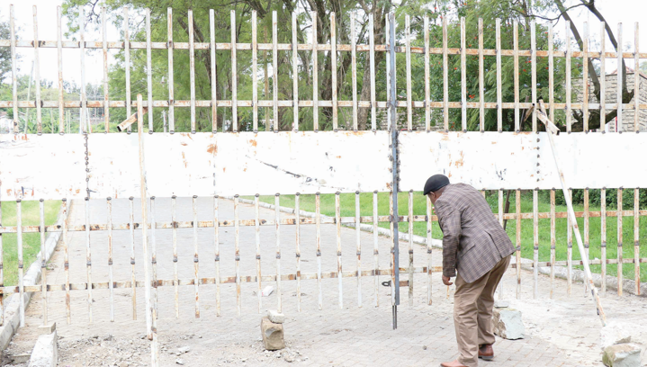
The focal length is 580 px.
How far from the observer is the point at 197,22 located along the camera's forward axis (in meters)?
15.1

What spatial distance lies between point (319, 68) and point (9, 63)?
29.4 meters

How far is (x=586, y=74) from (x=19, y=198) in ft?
17.8

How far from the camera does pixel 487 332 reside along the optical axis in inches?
188

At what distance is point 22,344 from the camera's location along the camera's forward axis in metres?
5.42

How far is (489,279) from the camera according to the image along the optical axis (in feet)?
15.4

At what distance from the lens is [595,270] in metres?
8.12

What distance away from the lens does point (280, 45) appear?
5.19 metres

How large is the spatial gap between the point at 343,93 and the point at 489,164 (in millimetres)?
11246

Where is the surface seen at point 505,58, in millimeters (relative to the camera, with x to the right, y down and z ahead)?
(3595, -2465, 11496)

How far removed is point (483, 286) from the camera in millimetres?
4533

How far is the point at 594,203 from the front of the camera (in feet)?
50.0

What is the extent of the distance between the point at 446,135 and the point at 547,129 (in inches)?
38.6

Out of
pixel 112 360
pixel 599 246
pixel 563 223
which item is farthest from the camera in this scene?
pixel 563 223

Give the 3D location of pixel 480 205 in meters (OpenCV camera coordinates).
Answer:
(1.24, 0.17, 4.58)

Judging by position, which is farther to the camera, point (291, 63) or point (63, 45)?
point (291, 63)

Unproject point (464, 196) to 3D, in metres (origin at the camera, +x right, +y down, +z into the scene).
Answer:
(1.11, 0.10, 4.58)

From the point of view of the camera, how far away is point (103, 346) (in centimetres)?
516

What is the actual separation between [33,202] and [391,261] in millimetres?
19893

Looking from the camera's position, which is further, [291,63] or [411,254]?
[291,63]

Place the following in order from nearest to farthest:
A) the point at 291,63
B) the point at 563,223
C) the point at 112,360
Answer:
the point at 112,360
the point at 563,223
the point at 291,63

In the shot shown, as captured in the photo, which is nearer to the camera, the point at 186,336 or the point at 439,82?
the point at 186,336

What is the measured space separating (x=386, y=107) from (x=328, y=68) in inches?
402
